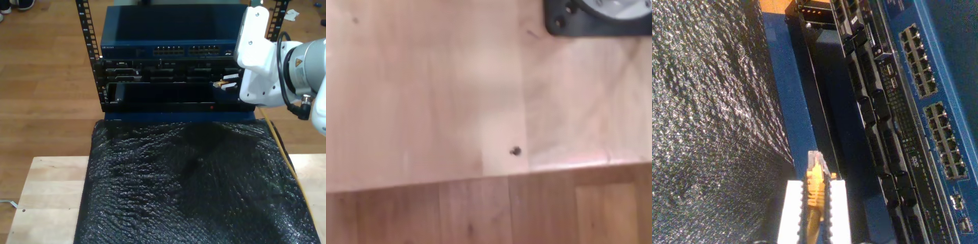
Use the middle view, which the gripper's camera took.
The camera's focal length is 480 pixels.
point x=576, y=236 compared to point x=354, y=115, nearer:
point x=354, y=115
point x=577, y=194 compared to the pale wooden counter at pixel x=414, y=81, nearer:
pale wooden counter at pixel x=414, y=81
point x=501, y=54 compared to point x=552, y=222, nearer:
point x=501, y=54
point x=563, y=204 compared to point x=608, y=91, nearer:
point x=608, y=91
